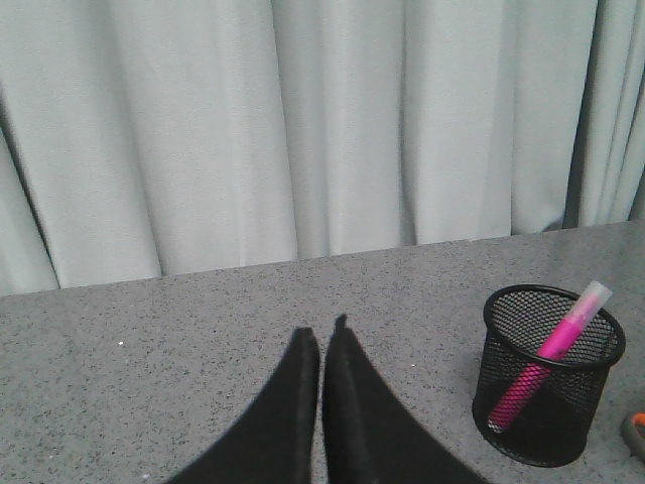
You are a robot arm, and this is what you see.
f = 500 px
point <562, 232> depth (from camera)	66.0 cm
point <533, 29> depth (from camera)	57.0 cm
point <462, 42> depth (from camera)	51.5 cm
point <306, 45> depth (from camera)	50.9 cm
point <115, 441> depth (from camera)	37.2 cm
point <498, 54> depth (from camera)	51.8 cm
